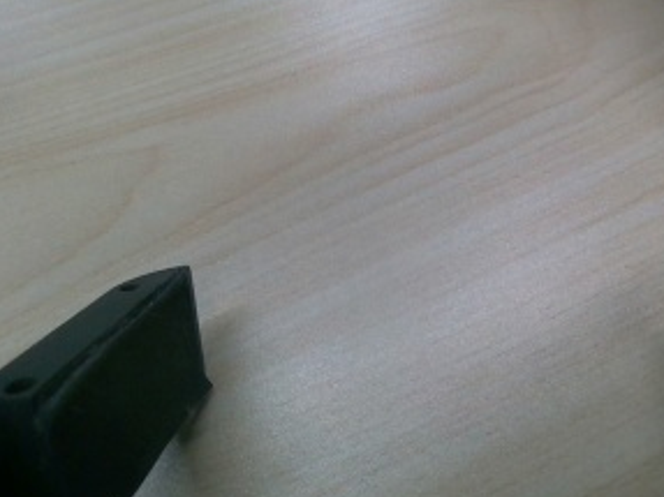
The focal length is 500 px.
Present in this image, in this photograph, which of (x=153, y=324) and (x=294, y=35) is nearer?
(x=153, y=324)

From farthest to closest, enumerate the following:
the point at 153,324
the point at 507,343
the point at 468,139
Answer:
the point at 468,139 → the point at 507,343 → the point at 153,324

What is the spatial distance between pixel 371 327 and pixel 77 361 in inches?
2.21

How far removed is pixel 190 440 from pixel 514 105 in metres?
0.107

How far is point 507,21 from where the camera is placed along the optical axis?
139 mm

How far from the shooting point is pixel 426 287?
10.6 cm

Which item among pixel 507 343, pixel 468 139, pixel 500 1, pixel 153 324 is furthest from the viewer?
pixel 500 1

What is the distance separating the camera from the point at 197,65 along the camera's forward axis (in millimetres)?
142

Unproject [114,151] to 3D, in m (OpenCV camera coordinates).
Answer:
(-0.053, -0.024, 0.131)

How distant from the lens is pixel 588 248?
0.105 m

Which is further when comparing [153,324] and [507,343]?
[507,343]

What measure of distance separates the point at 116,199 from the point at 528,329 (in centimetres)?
9.8

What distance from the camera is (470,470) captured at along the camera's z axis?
0.089 m

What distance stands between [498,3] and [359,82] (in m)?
0.051

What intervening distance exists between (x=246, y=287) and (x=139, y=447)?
0.045 m

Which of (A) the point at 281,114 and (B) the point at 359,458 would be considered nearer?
(B) the point at 359,458

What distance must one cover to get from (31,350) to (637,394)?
10.0cm

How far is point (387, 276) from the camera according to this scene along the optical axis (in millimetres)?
108

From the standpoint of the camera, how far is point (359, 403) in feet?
0.317

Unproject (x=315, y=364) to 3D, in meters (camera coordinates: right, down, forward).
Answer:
(-0.003, 0.023, 0.101)

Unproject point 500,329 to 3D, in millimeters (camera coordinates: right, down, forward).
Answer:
(35, 17, 100)

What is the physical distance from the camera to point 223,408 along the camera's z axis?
0.327ft

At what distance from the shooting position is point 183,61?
0.471 ft
